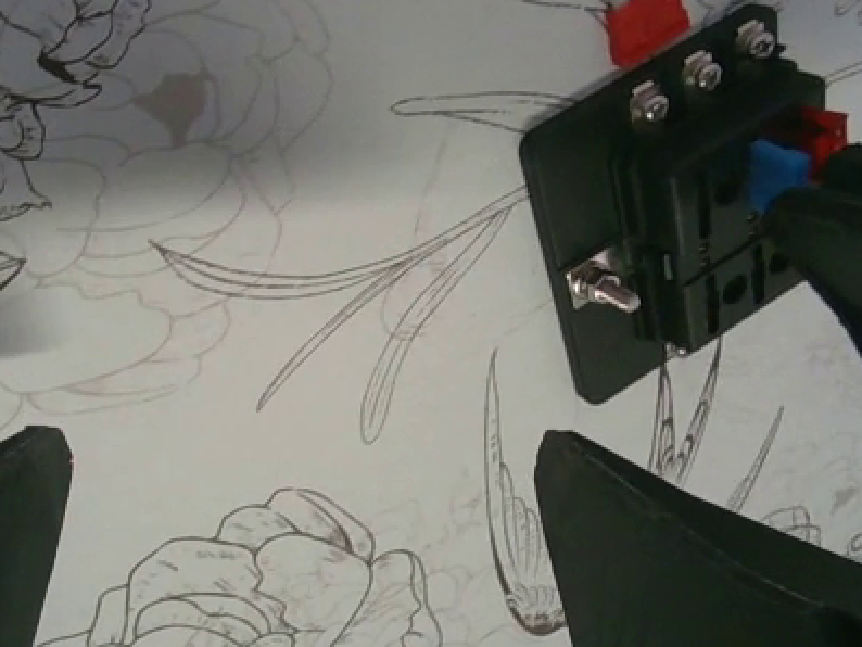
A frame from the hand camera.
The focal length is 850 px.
<question>How far are the fingers' ends from the red fuse at (643, 24), in inches? Tell me briefly.</question>
<answer>roughly 4.9 in</answer>
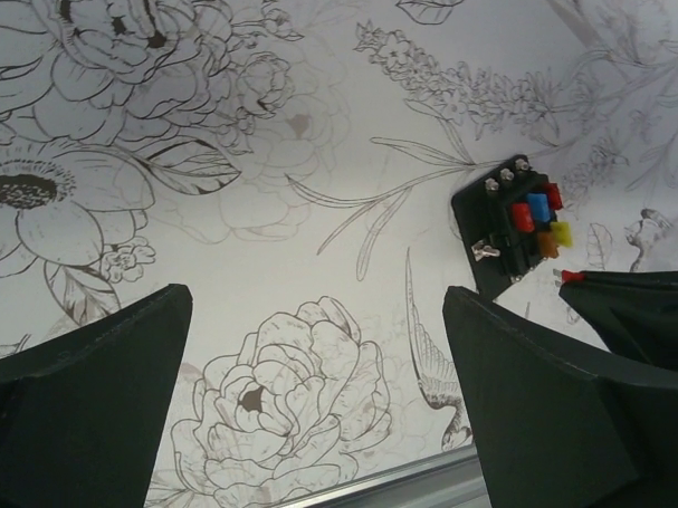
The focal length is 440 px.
<question>How far are the fingers' ends from the red fuse at (523, 220), in inches? Tell me briefly.</question>
<answer>roughly 7.5 in</answer>
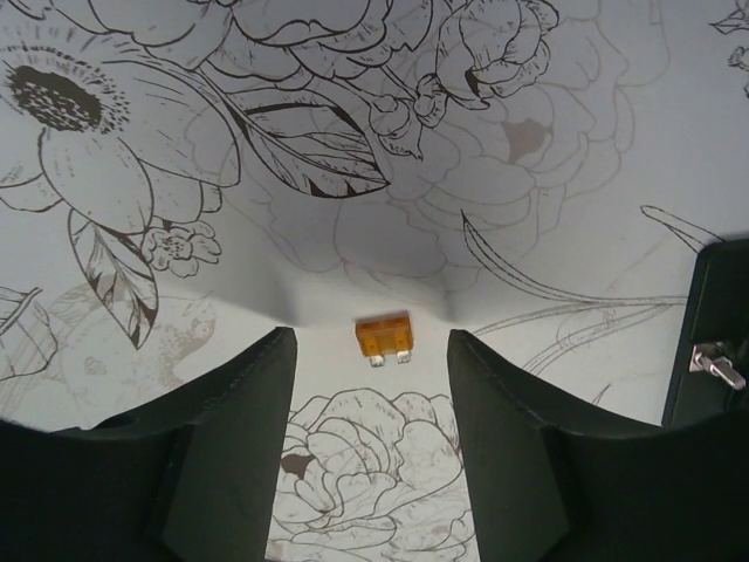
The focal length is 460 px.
<question>How far are the fingers' ends from the tiny orange fuse, in inches? Tell me briefly.</question>
<answer>roughly 0.5 in</answer>
